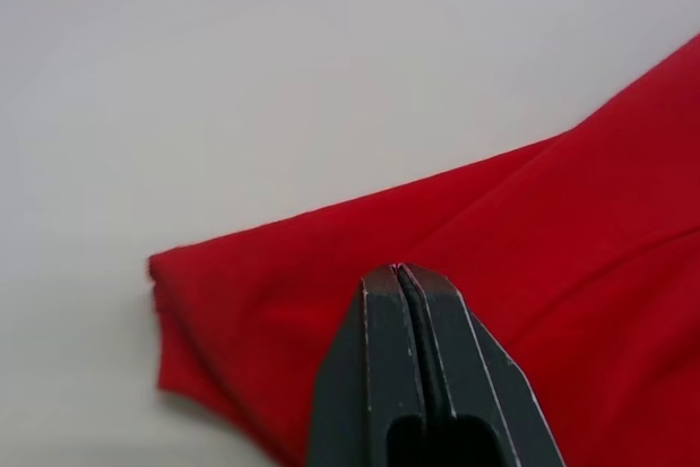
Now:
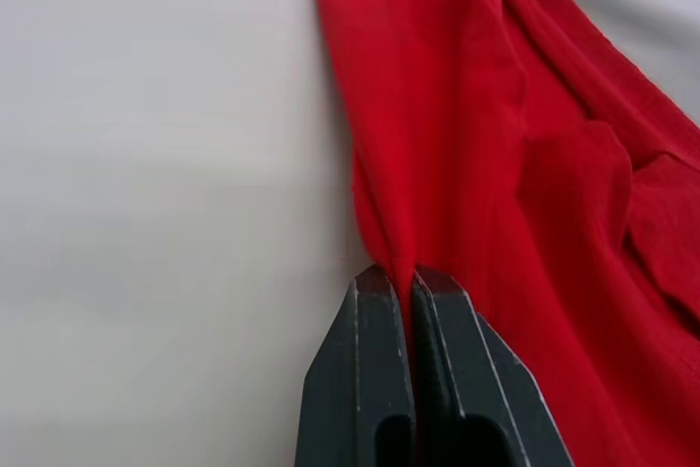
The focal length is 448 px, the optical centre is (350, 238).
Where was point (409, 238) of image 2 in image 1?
moved
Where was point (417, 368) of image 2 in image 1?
on the gripper
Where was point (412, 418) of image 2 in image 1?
on the gripper
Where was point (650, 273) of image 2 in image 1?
out of view
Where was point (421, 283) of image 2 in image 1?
on the gripper
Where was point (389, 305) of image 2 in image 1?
on the gripper
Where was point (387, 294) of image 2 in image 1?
on the gripper
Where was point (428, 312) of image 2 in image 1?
on the gripper
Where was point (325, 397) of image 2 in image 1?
on the gripper
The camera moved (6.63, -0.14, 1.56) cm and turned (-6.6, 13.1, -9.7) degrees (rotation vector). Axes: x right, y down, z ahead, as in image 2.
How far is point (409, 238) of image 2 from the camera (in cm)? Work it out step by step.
In image 1: it moved, so can't triangulate
Estimated depth ≈ 9.5 cm
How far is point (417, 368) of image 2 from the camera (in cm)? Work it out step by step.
In image 1: it moves with the camera, so can't triangulate
Estimated depth ≈ 7.2 cm
